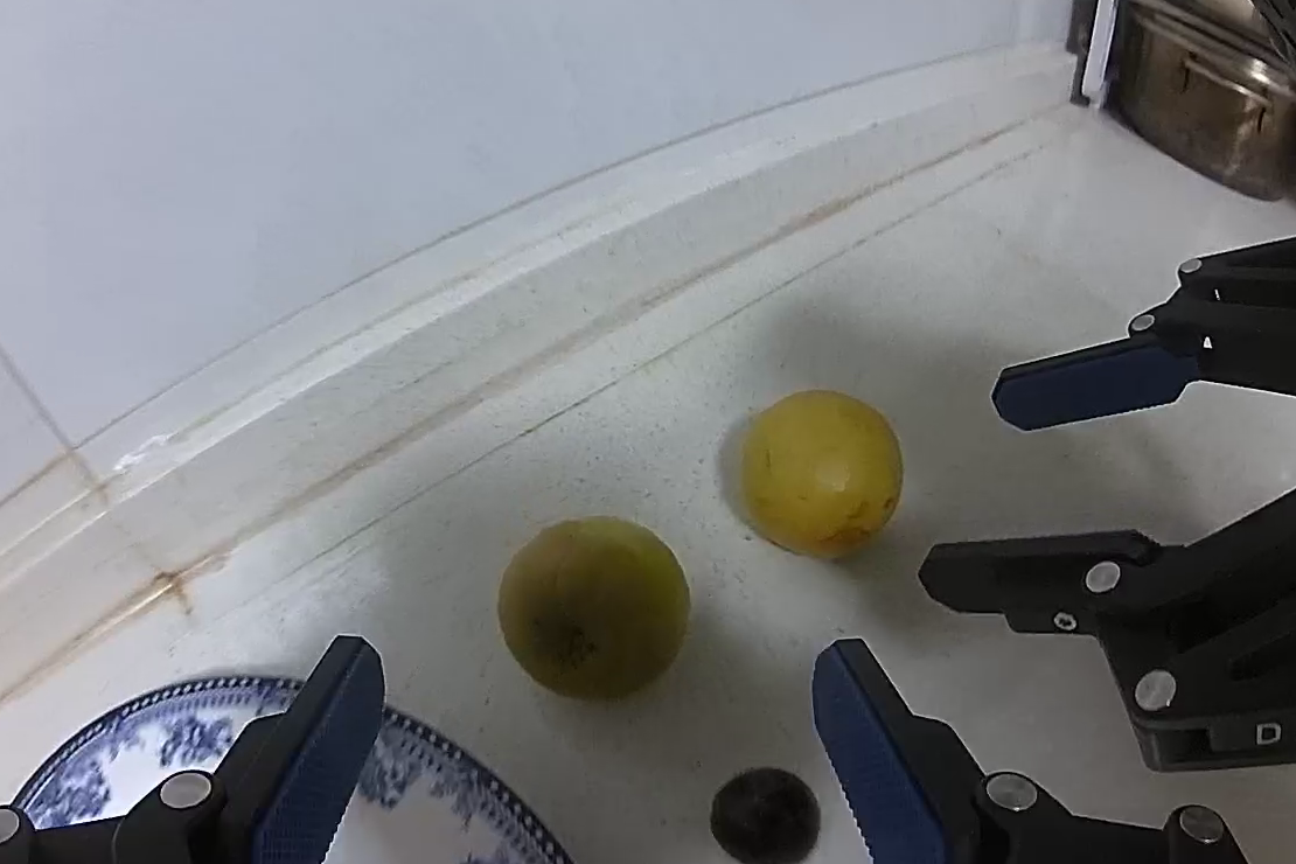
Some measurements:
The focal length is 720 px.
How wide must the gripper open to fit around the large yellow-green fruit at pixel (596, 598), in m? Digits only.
0.05

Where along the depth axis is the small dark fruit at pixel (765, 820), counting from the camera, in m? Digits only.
0.14

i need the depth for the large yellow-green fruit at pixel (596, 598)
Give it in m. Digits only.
0.17

